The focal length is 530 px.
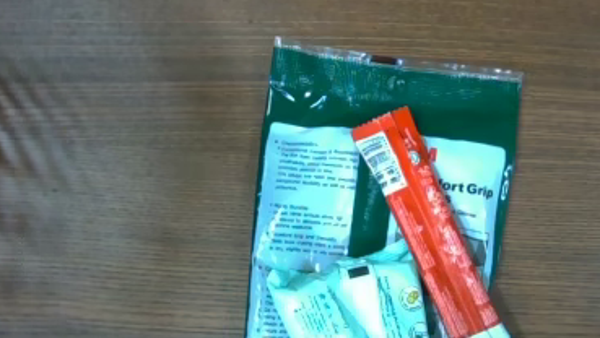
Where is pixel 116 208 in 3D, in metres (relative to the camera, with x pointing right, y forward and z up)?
(-0.099, 0.308, -0.023)

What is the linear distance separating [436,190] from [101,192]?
183 mm

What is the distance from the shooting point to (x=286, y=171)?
0.946 ft

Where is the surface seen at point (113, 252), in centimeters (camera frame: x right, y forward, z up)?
(-10.1, 30.5, -4.7)

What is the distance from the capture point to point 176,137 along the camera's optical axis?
0.309 m

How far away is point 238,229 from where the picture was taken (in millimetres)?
300

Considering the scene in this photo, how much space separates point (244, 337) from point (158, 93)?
144 millimetres

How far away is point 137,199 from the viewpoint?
1.008 feet

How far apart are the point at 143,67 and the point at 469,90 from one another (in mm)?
182

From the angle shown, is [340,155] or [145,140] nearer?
[340,155]

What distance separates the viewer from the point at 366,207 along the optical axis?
0.920 feet

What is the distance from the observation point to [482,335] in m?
0.250

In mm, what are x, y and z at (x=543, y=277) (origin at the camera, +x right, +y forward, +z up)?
(139, 282, -62)

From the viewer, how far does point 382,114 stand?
289 mm

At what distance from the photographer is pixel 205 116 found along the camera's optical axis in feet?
1.014

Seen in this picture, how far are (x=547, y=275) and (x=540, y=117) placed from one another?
0.092 metres

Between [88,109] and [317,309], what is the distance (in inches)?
6.77

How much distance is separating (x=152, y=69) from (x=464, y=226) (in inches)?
7.62

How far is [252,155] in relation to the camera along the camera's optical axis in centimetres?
30.4

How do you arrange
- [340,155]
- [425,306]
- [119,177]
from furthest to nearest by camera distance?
1. [119,177]
2. [340,155]
3. [425,306]

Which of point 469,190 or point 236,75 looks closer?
point 469,190

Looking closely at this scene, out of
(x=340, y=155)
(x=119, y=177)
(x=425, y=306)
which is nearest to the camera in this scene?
(x=425, y=306)

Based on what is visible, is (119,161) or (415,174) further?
(119,161)
